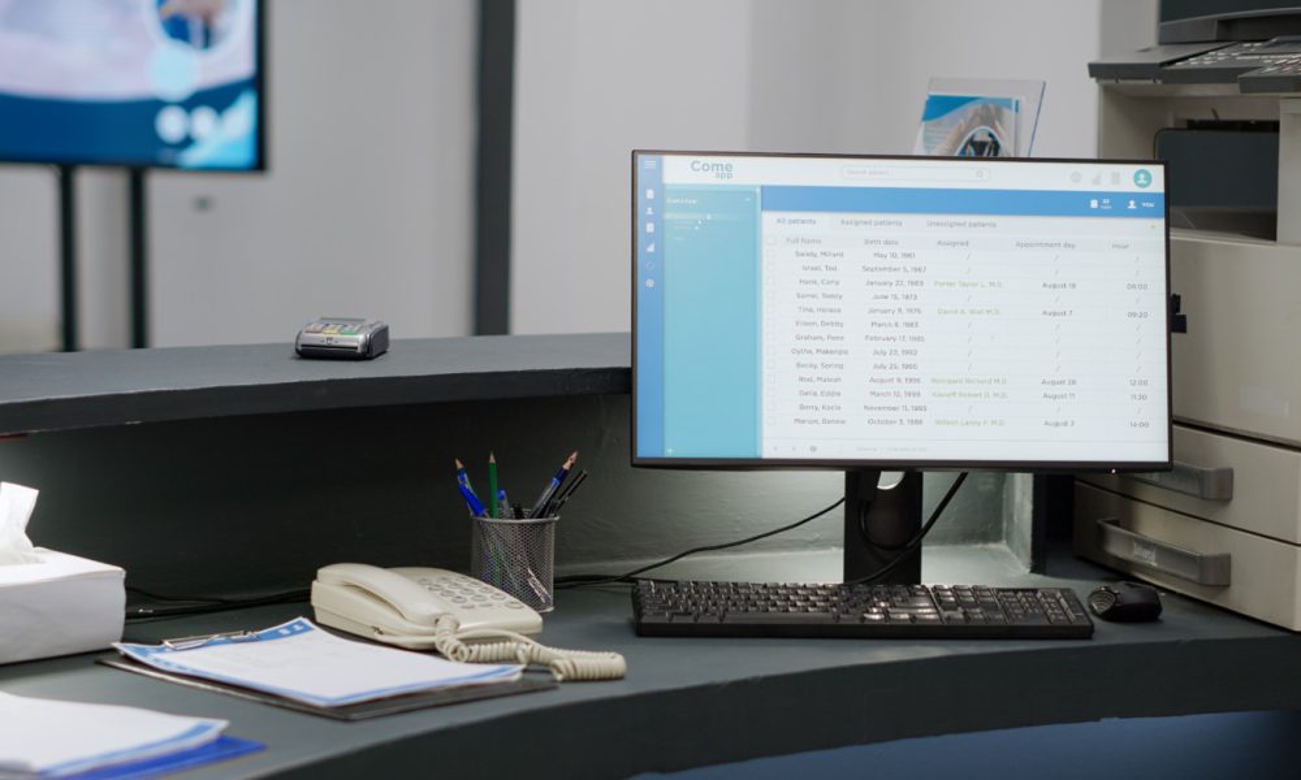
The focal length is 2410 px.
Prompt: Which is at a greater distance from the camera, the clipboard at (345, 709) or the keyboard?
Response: The keyboard

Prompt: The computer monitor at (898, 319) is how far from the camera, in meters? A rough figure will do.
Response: 2.3 m

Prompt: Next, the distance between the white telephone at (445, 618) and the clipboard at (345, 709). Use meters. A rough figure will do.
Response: 0.2 m

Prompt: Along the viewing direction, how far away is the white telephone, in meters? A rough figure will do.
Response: 2.1 m

